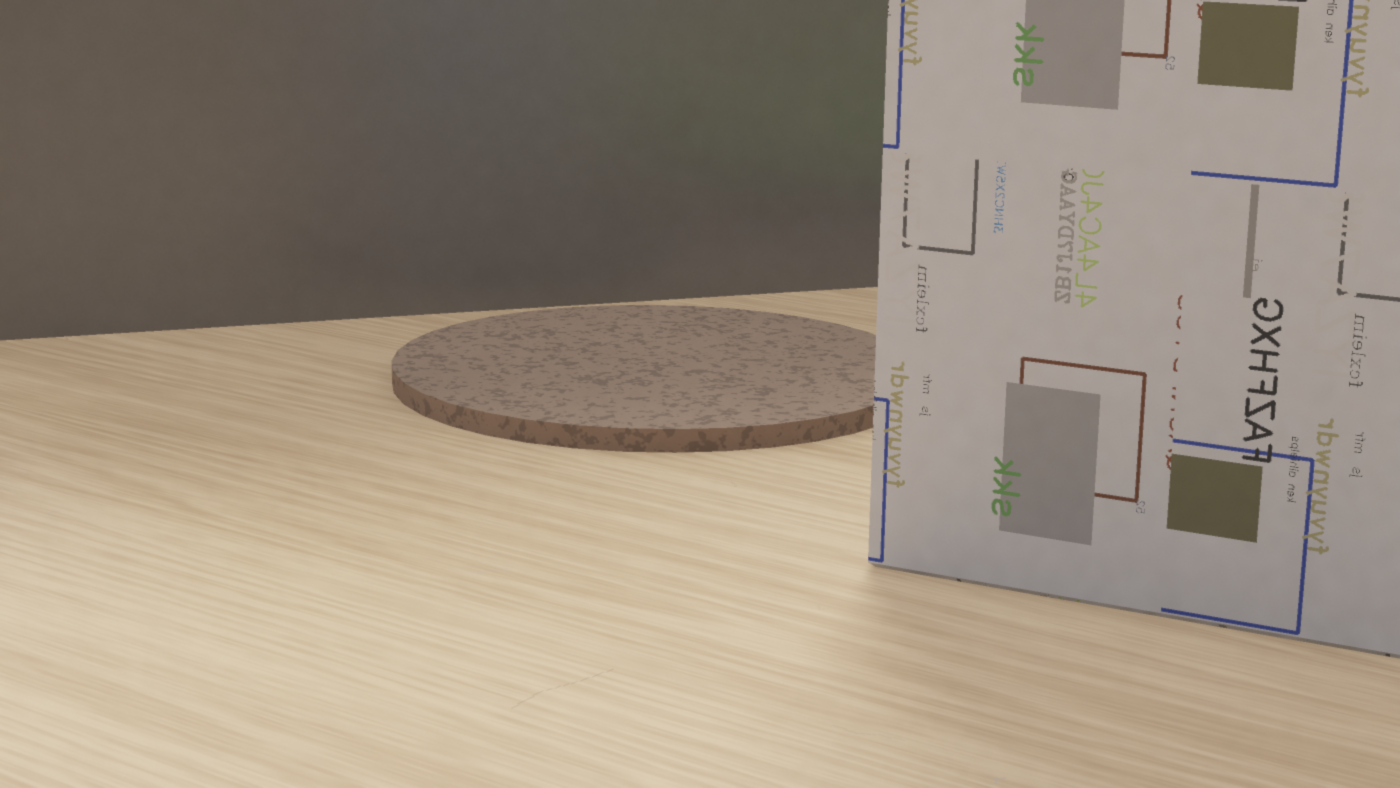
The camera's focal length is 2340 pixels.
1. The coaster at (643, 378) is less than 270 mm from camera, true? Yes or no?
No
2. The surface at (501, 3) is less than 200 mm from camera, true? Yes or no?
No
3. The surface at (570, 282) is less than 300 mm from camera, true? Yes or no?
No
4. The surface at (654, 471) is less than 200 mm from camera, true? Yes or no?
No
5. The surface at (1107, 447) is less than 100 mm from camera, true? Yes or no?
No
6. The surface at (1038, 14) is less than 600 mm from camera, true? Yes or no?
Yes
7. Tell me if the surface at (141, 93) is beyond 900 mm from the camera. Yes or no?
No
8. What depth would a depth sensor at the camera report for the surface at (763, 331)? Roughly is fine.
453 mm
